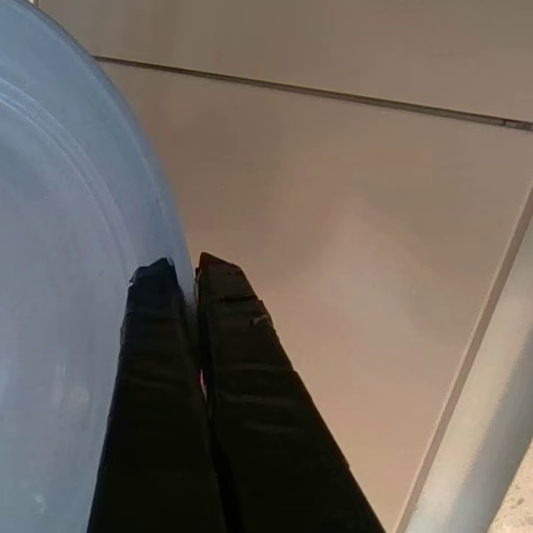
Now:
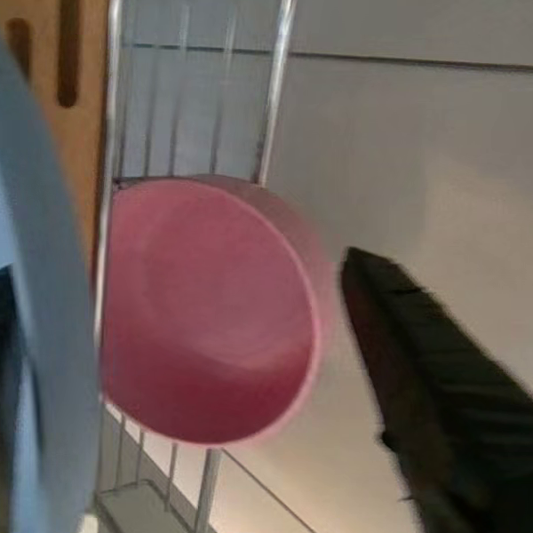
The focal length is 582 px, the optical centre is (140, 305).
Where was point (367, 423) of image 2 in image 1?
hidden
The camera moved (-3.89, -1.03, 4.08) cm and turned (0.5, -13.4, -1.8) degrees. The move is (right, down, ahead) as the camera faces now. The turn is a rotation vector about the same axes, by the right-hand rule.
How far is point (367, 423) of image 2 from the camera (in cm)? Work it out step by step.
Match in image 1: hidden, so can't triangulate
Depth by eye ≈ 35.8 cm
